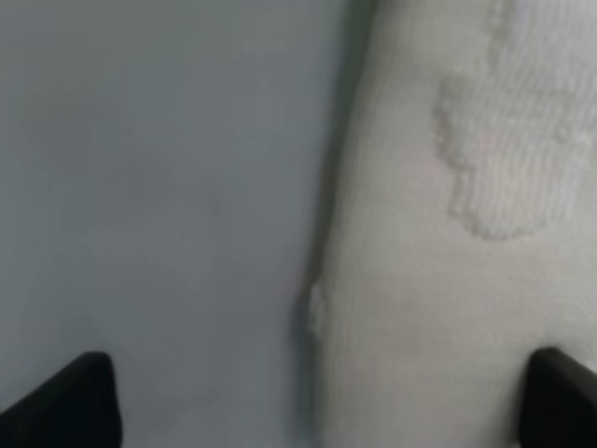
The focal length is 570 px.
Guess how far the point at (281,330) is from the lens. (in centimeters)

approximately 12.4 cm

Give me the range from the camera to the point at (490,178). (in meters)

approximately 0.104 m

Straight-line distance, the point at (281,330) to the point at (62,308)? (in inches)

approximately 1.8 in

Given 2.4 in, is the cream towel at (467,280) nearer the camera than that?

no

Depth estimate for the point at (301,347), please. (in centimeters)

approximately 12.6 cm

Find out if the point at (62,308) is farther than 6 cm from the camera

yes

